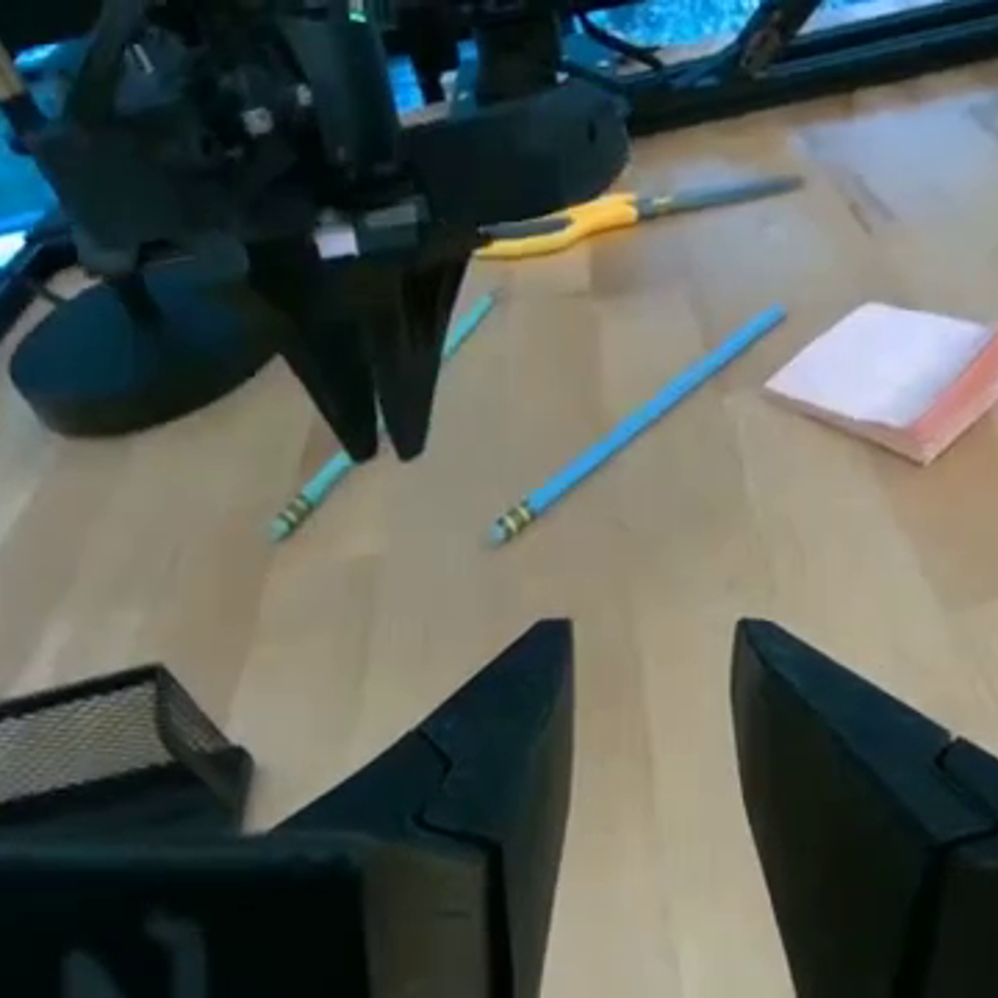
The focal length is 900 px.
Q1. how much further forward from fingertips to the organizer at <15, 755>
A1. 15 cm

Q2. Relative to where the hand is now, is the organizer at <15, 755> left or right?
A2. left

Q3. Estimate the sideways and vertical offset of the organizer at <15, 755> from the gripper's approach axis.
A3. 20 cm to the left / 12 cm down

